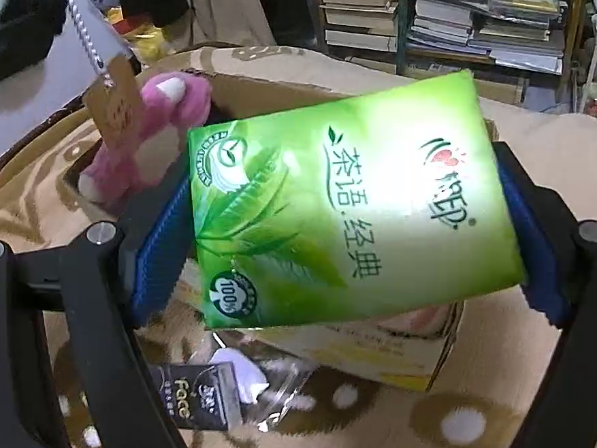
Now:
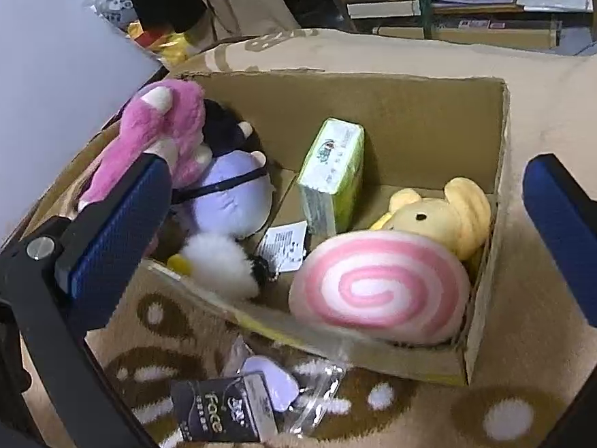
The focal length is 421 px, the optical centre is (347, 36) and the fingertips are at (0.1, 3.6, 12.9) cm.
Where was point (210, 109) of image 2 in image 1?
[212, 108]
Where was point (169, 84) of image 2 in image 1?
[182, 77]
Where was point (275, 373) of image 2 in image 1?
[244, 366]
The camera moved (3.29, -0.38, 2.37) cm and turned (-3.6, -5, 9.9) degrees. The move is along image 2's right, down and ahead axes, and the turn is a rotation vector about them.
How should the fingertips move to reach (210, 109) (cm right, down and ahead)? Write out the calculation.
Match in image 1: (212, 108)
Lens distortion: small
With the camera's turn undone = (212, 108) rotated by (3.6, 5, -9.9) degrees = (264, 98)
Parallax in x = 264 - 210 = 54 px
Pixels from centre = 264 - 347 = -83 px
Depth = (focal length · move right - pixels from centre · move ahead) / parallax = (421 · 3.29 - (-83) · 2.37) / 54 = (1385.09 - (-196.71)) / 54 = 1581.8 / 54 = 29.3 cm
Right of the camera ≈ -10.1 cm
Down from the camera ≈ 5.4 cm
Offset = (right, down, depth) - fingertips = (-10.1, 5.4, 29.3) - (0.1, 3.6, 12.9) = (-10.2, 1.8, 16.4) cm
Would the fingertips close on that exact spot? no
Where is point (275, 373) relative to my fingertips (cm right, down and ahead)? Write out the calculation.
Match in image 1: (244, 366)
Lens distortion: too large to triangulate
Estimated depth ≈ 19.3 cm
Right of the camera ≈ -4.4 cm
Down from the camera ≈ 20.5 cm
Offset = (right, down, depth) - fingertips = (-4.4, 20.5, 19.3) - (0.1, 3.6, 12.9) = (-4.5, 16.9, 6.4) cm
Would the fingertips close on that exact spot? no
